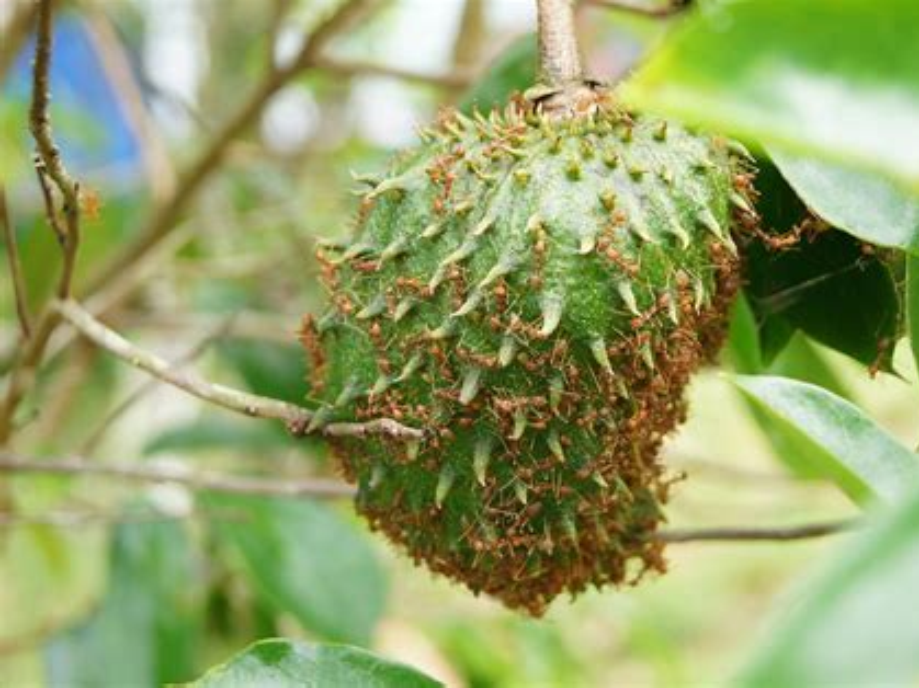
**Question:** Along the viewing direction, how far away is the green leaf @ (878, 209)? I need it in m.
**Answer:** 0.629

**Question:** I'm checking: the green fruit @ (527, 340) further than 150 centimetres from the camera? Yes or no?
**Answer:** no

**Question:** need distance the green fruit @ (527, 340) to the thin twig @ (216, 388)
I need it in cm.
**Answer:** 10.4

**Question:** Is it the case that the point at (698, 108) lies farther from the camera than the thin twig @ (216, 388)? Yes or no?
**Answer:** no

